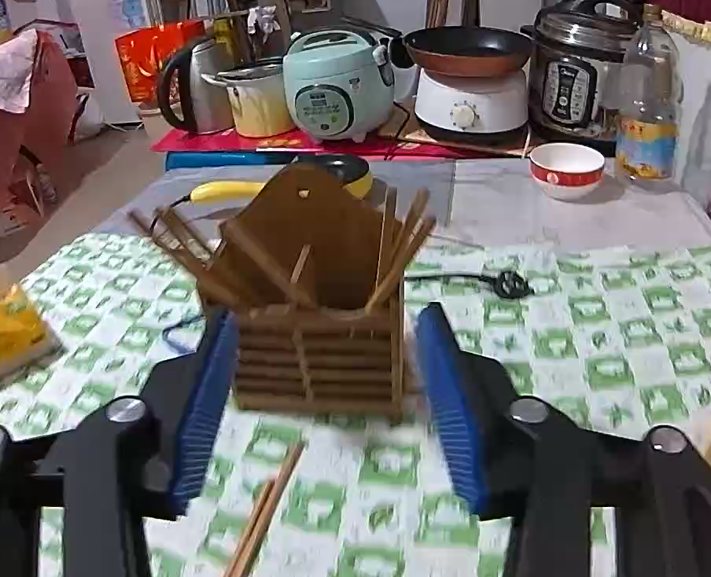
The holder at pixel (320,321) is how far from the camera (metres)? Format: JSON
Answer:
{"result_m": 0.335}
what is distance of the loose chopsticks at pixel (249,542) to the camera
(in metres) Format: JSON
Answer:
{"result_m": 0.300}
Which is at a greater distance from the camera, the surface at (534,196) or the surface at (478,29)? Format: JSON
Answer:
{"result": "surface at (478,29)"}
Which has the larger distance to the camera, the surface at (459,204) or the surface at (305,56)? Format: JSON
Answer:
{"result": "surface at (305,56)"}
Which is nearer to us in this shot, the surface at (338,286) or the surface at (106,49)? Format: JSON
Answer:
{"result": "surface at (338,286)"}
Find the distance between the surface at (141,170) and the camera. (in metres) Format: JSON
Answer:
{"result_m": 2.011}
